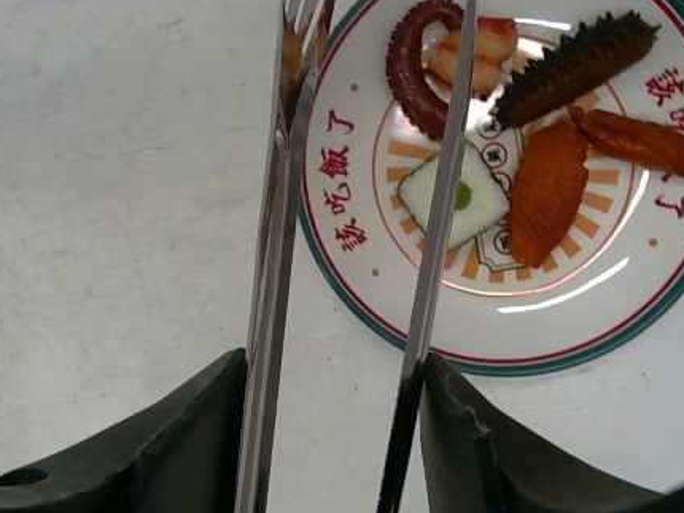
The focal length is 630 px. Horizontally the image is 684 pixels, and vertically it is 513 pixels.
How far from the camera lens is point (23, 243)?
0.34m

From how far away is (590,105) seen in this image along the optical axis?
293 mm

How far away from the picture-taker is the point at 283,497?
0.34m

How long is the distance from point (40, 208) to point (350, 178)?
17.1cm

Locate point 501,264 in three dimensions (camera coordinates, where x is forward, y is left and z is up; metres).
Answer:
(0.308, -0.079, -0.004)

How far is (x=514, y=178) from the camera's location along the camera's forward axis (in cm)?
29.6

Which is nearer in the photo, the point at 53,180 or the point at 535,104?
the point at 535,104

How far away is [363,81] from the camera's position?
0.983 ft

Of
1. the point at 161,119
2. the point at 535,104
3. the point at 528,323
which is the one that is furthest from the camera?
the point at 161,119

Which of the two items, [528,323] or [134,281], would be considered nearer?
[528,323]

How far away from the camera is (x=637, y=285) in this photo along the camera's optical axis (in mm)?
290

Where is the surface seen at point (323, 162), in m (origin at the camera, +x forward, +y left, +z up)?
(0.303, 0.009, 0.045)

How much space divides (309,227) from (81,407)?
0.17 meters

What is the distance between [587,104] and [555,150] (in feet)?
0.10

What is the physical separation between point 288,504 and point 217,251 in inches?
5.75

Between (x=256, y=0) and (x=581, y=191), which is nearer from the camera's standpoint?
(x=581, y=191)

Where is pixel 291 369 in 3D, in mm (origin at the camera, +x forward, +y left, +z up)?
(333, 27, -61)

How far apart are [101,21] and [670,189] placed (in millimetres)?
292

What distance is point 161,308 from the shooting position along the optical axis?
0.34m

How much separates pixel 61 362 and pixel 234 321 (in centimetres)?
10.4

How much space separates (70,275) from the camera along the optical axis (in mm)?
343

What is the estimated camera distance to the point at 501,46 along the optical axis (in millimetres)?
288

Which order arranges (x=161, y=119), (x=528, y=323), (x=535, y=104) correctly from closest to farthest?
(x=535, y=104)
(x=528, y=323)
(x=161, y=119)
